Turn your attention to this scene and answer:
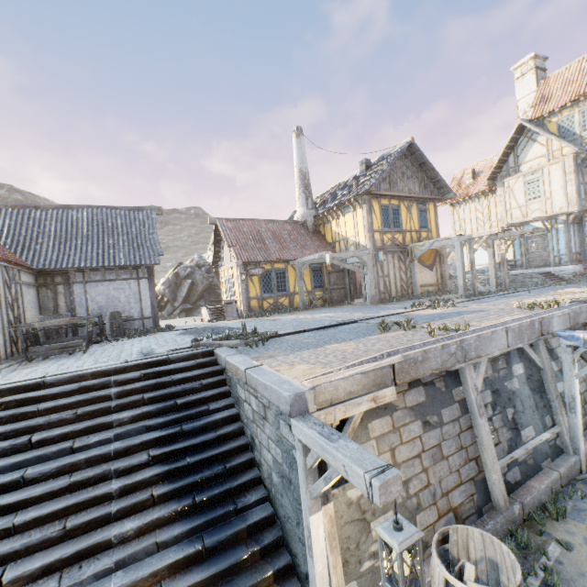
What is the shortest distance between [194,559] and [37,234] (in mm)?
13302

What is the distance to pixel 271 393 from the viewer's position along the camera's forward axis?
4105 millimetres

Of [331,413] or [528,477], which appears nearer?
[331,413]

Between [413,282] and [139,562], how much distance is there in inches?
644

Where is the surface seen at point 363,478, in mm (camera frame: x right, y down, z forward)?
(589, 1551, 2463)

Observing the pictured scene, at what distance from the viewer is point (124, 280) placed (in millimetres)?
12812

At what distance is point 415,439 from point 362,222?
13086 millimetres

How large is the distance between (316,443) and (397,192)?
53.4ft

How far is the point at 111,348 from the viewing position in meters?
9.20

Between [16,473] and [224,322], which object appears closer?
[16,473]

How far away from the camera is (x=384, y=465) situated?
2.52 m

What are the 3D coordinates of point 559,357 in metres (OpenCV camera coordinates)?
(6.54, 1.56, 7.20)

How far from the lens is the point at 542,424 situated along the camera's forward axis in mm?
6320

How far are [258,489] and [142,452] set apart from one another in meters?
2.10

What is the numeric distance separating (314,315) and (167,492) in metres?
9.52

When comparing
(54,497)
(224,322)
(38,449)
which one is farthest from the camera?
(224,322)

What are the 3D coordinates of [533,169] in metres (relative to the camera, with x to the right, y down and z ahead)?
(14.48, -7.50, 17.72)

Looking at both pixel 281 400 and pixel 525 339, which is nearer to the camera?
pixel 281 400

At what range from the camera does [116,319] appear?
12.3 metres

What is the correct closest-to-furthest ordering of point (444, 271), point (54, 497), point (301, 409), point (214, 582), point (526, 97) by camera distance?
point (301, 409) < point (214, 582) < point (54, 497) < point (444, 271) < point (526, 97)

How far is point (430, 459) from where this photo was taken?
188 inches

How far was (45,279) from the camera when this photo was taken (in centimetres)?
1159

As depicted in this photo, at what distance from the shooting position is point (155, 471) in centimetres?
480
